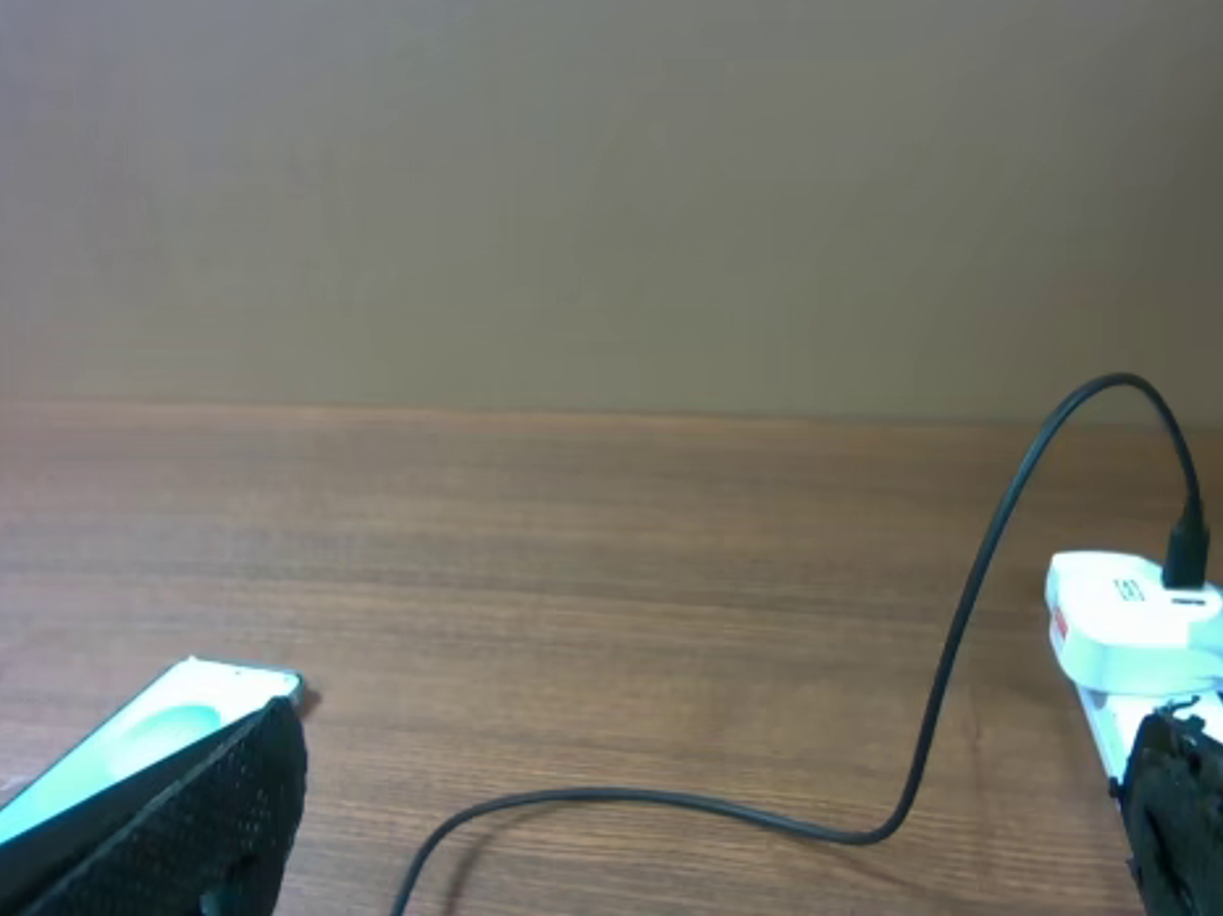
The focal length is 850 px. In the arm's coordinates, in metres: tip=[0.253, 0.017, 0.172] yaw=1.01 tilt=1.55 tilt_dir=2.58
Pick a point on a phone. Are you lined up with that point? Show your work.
Phone: at (203, 694)
Going straight down, the gripper lands: below the image
Gap right in the image: about -0.227 m
Gap up in the image: about 0.211 m
Image right, in the arm's axes = (cos(yaw), sin(yaw)) = (cos(1.01), sin(1.01)) = (0.532, 0.847)
Image up, in the arm's axes = (-sin(yaw), cos(yaw)) = (-0.847, 0.532)
Move = gap right * image right + gap up * image up = -0.227 * (0.532, 0.847) + 0.211 * (-0.847, 0.532) = (-0.299, -0.080) m
Goal = tip + move = (0.253, 0.017) + (-0.299, -0.080) = (-0.046, -0.063) m
Length of the move = sqrt((-0.299)^2 + (-0.080)^2) = 0.310 m
Lined up (within 0.02 m)? 0.310 >= 0.02, so no
